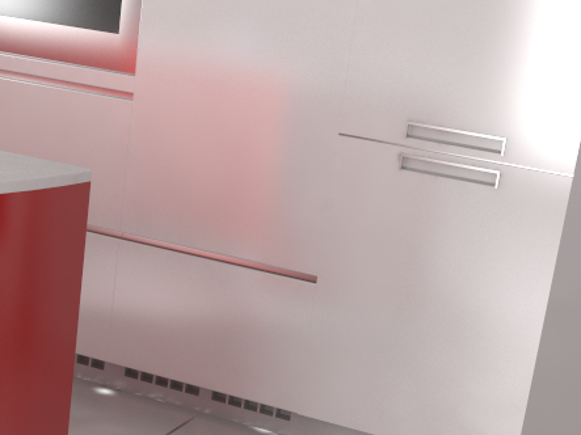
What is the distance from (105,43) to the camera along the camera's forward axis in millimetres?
3217

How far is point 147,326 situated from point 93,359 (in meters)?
0.27

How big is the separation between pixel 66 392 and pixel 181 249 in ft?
4.25

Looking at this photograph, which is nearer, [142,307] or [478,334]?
[478,334]

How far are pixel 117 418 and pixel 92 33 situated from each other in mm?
1062

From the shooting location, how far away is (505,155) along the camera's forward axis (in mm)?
2853

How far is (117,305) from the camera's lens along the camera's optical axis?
3.31 metres

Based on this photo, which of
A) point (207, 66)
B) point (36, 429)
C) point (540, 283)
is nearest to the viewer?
point (36, 429)

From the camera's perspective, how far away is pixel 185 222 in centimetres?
320

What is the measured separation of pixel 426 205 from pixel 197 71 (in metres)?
0.71

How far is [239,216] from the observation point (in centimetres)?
314

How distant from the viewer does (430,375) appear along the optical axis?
118 inches

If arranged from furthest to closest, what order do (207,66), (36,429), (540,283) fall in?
(207,66) → (540,283) → (36,429)

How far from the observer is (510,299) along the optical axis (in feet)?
9.49

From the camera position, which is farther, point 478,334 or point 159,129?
point 159,129

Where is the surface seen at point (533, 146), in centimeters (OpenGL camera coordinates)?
(58, 17, -283)

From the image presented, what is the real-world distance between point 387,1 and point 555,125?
51 cm

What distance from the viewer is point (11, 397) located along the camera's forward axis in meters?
1.81

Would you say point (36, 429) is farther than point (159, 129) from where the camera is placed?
No

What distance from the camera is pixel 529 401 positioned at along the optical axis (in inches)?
114

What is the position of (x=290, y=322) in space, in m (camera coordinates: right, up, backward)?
(0.00, -0.28, -3.12)

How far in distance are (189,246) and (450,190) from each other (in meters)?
0.75

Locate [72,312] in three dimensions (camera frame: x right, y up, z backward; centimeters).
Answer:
(-36, -16, -192)
